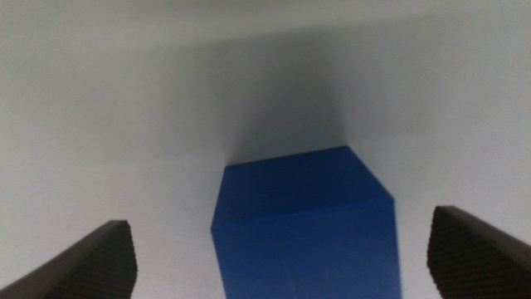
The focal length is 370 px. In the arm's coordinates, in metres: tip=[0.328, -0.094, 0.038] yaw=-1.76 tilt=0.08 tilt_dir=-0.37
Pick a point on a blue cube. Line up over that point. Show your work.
Blue cube: at (304, 231)
Where the gripper would land: (281, 241)
Error right in the picture: about 0.006 m
Error up in the picture: about 0.013 m
Picture right, in the arm's axes = (cos(yaw), sin(yaw)) = (cos(-1.76), sin(-1.76)) = (-0.188, -0.982)
Picture up, in the arm's axes = (-sin(yaw), cos(yaw)) = (0.982, -0.188)
Move = error right * picture right + error up * picture up = 0.006 * (-0.188, -0.982) + 0.013 * (0.982, -0.188) = (0.012, -0.008) m
New position = tip + move = (0.328, -0.094) + (0.012, -0.008) = (0.340, -0.102) m
Length of the move = sqrt(0.012^2 + (-0.008)^2) = 0.014 m
Lined up to begin with (within 0.02 m)? 0.014 < 0.02, so yes
